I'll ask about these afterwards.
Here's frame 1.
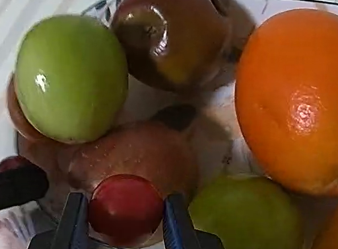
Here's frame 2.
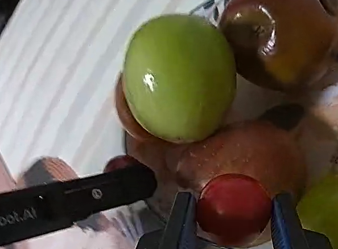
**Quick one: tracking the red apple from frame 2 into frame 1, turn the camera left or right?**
left

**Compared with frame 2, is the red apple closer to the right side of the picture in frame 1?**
no

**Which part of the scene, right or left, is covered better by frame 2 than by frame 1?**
left

